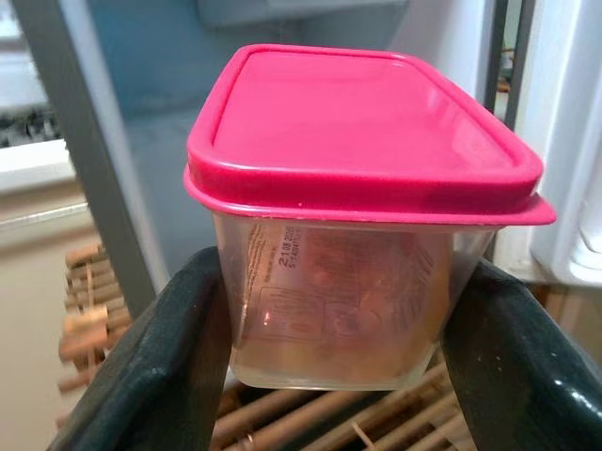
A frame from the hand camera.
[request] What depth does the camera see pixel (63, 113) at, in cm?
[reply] 23.0 cm
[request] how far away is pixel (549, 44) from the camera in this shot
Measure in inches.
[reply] 12.7 in
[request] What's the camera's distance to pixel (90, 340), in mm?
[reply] 433 mm
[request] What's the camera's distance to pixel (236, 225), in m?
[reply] 0.067 m
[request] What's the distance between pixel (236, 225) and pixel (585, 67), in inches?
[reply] 14.4 in
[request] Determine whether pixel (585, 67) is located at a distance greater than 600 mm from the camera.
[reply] Nope
